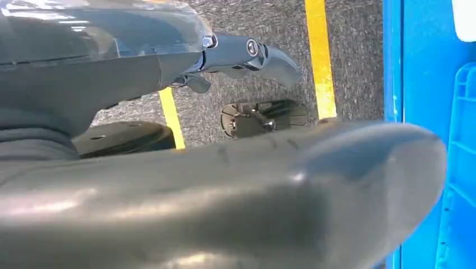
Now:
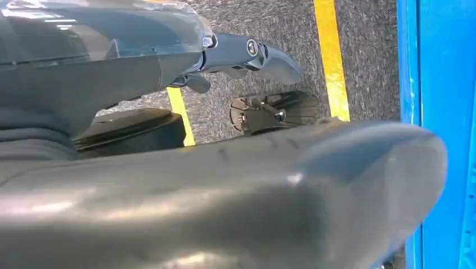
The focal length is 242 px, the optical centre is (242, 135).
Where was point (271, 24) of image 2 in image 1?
[264, 33]
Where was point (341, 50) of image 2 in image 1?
[330, 61]
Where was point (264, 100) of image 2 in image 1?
[255, 107]
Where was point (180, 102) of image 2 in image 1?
[172, 105]
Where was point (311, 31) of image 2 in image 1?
[303, 42]
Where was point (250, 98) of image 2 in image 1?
[241, 105]
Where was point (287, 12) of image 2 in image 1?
[280, 22]
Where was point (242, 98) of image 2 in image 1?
[234, 105]
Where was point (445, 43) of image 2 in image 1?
[426, 63]
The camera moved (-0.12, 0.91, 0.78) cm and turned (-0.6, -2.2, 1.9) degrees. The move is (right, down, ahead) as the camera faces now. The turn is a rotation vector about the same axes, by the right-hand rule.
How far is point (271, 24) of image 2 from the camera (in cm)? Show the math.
In image 1: (264, 33)
Lens distortion: small
Corrected for the turn = (264, 33) rotated by (0.6, 2.2, -1.9) degrees = (270, 29)
Shift in y = 29 − 24 = 5 px, too small to triangulate
Depth ≈ 57.4 cm
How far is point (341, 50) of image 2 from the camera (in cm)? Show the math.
In image 1: (330, 61)
Lens distortion: small
Corrected for the turn = (330, 61) rotated by (0.6, 2.2, -1.9) degrees = (338, 54)
Shift in y = 54 − 50 = 4 px, too small to triangulate
Depth ≈ 55.9 cm
